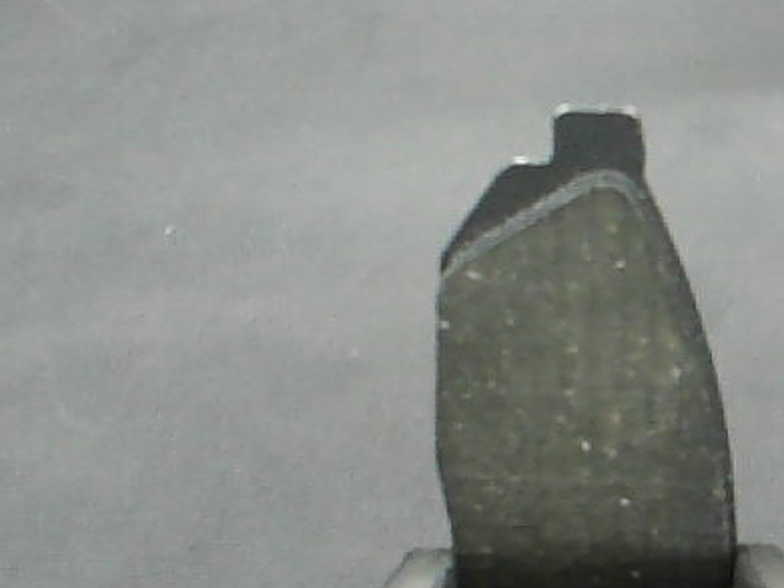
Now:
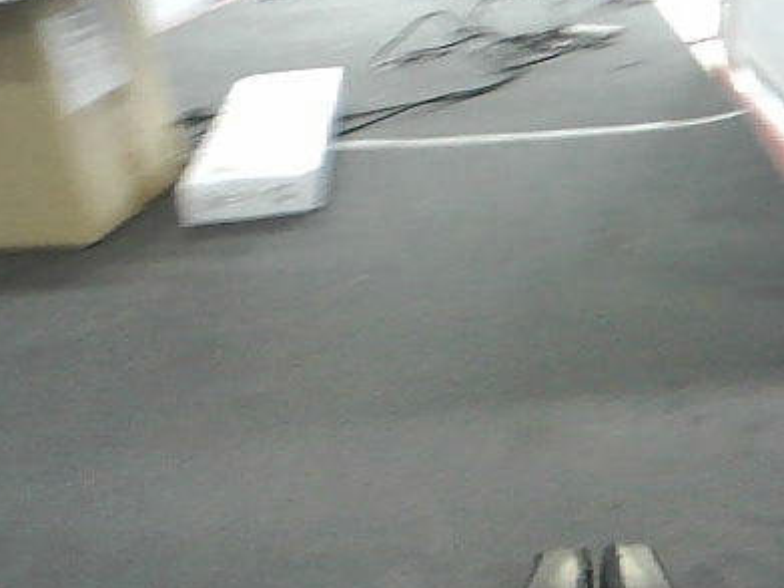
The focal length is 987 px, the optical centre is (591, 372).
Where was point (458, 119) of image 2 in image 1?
out of view
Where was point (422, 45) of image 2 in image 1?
out of view
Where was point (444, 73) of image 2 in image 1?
out of view
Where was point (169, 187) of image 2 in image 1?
out of view
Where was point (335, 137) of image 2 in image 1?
out of view
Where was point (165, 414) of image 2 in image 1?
[338, 91]
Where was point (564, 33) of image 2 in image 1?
out of view
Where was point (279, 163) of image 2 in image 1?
out of view
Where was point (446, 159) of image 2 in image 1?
out of view
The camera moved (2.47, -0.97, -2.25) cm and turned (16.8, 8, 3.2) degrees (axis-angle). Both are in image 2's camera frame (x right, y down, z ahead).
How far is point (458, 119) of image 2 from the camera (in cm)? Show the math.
In image 1: out of view, so can't triangulate
Estimated depth ≈ 147.1 cm
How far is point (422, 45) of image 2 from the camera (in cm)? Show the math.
In image 1: out of view, so can't triangulate
Estimated depth ≈ 206.0 cm
